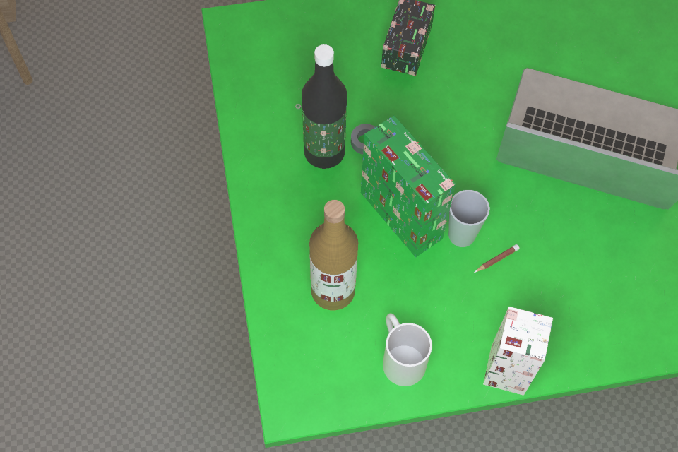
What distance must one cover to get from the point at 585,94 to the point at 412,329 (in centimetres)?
61.5

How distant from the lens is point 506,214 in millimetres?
1782

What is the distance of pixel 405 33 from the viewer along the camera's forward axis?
187.7 cm

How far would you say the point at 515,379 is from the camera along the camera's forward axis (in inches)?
62.18

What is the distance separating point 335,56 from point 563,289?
62.8cm

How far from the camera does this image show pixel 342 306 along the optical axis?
1.69 meters

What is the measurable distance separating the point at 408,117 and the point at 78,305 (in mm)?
1212

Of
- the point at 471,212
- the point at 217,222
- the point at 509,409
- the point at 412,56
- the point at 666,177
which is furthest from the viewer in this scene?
the point at 217,222

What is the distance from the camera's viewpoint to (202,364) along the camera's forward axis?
2.59m

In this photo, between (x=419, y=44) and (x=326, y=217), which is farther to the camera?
(x=419, y=44)

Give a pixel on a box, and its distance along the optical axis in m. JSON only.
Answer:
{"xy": [518, 350], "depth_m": 1.478}

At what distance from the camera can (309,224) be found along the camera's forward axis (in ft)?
5.80

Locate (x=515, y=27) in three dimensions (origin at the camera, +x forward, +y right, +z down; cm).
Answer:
(196.7, 34.8, -39.1)

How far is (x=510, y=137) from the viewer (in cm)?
167.9

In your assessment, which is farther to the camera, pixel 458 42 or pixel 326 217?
pixel 458 42

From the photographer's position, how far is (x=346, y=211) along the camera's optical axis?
178.1cm

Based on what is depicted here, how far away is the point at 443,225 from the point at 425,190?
149 millimetres

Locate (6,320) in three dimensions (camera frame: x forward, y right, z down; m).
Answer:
(2.634, -0.878, 0.249)
